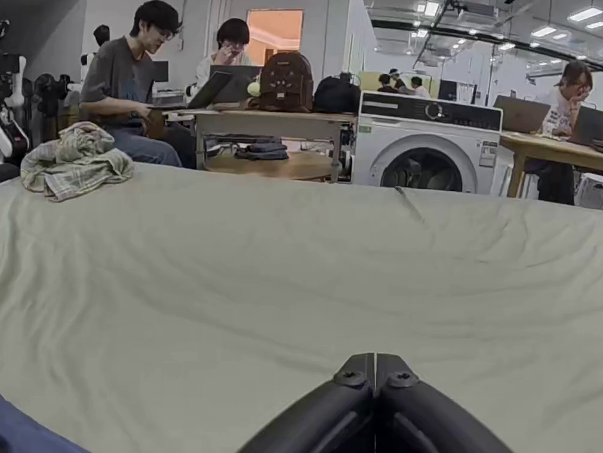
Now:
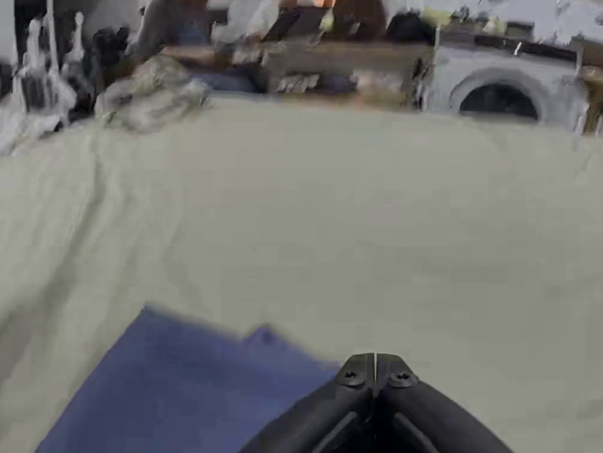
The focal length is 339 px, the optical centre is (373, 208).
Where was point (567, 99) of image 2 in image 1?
[490, 162]
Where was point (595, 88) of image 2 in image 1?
[519, 148]
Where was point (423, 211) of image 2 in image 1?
[317, 299]
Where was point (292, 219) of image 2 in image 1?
[186, 308]
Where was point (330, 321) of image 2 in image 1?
[208, 420]
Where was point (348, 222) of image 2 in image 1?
[240, 313]
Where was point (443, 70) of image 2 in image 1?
[365, 138]
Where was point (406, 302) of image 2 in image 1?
[285, 402]
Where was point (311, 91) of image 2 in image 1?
[240, 155]
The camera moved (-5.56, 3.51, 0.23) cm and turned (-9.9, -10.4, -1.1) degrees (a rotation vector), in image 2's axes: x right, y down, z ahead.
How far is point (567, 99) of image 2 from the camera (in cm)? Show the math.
Match in image 1: (490, 162)
Lens distortion: too large to triangulate
Depth ~ 113.6 cm
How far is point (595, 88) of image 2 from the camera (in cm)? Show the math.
Match in image 1: (519, 148)
Lens distortion: too large to triangulate
Depth ~ 109.5 cm
